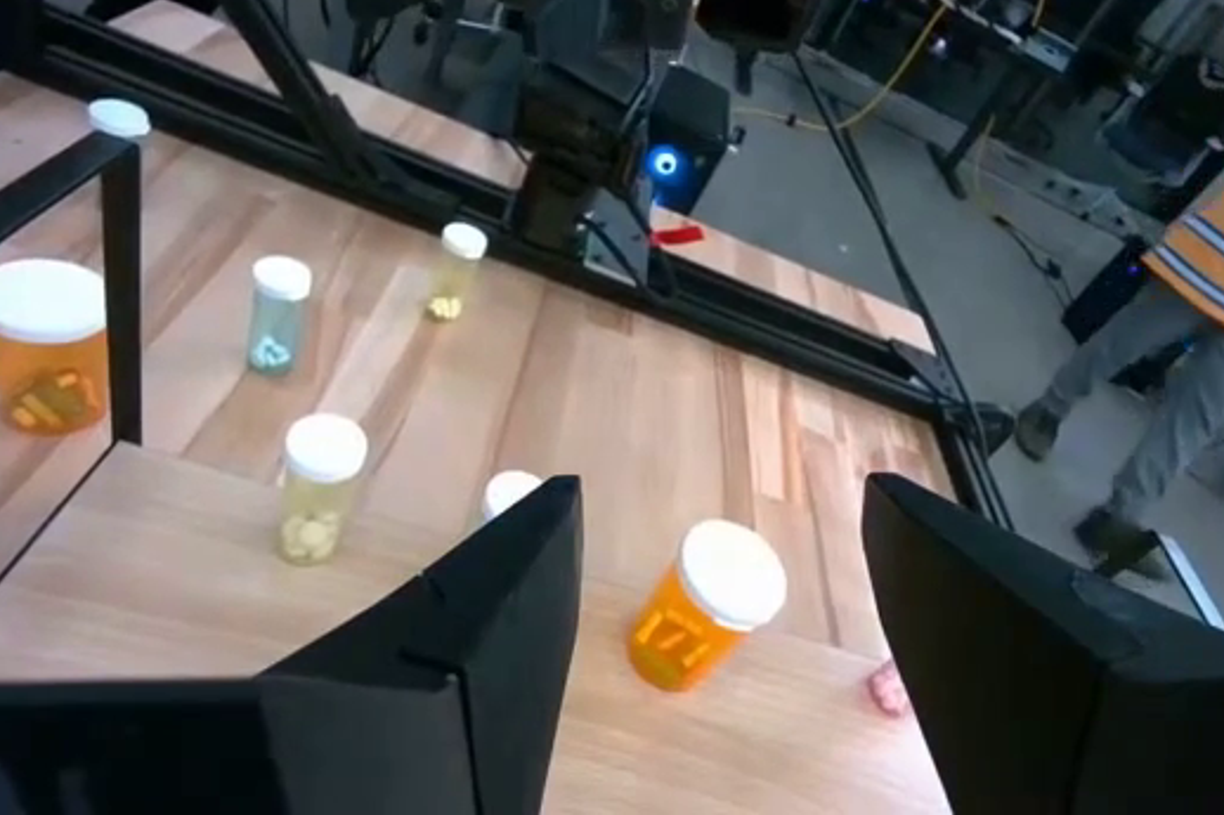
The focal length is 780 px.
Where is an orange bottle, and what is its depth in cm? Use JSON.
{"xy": [724, 589], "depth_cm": 28.5}
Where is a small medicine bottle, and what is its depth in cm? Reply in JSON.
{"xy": [324, 438], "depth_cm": 26.5}
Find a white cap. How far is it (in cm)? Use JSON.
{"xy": [41, 296], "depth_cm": 30.8}
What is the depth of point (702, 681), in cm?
33.2
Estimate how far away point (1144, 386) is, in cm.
311.1
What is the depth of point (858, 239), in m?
3.06
